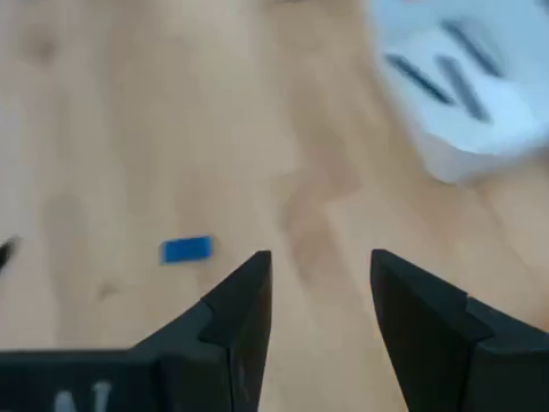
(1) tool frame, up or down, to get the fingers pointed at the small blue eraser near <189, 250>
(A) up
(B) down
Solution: (B)
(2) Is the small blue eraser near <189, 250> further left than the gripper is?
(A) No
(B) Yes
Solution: (B)
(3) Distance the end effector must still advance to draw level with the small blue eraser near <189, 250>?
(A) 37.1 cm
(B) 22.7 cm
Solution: (B)
